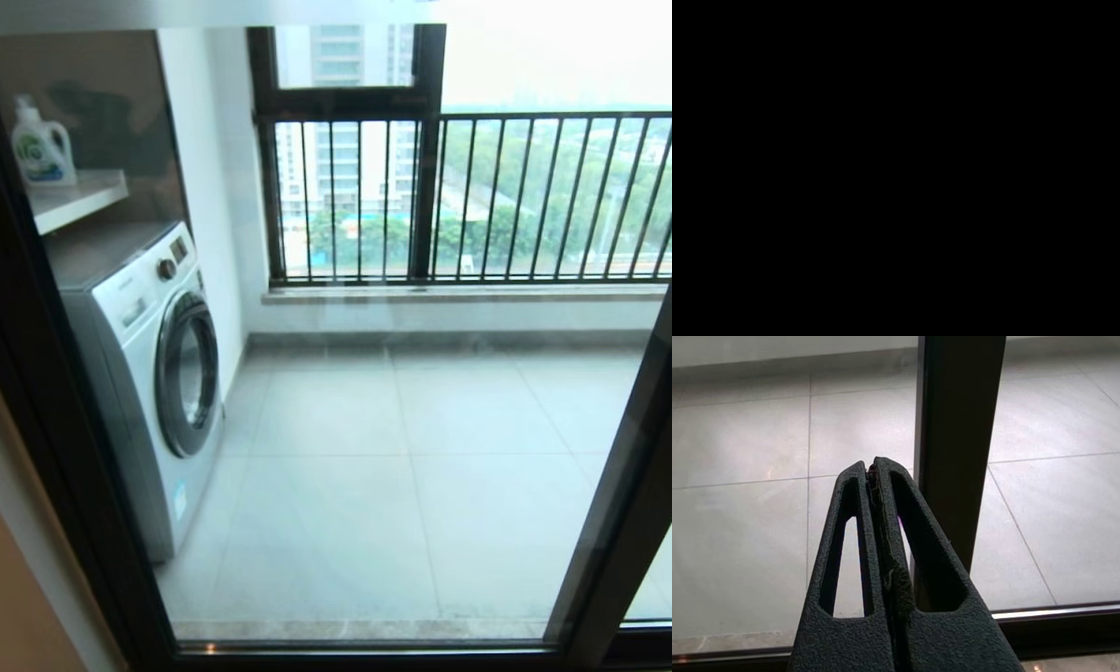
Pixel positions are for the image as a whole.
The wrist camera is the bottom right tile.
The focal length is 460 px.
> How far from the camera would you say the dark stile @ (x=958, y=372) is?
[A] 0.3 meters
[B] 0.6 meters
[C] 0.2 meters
[B]
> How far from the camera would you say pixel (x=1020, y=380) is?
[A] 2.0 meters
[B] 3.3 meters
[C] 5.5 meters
[A]
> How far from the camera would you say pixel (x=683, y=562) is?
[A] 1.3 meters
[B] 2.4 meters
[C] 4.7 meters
[A]
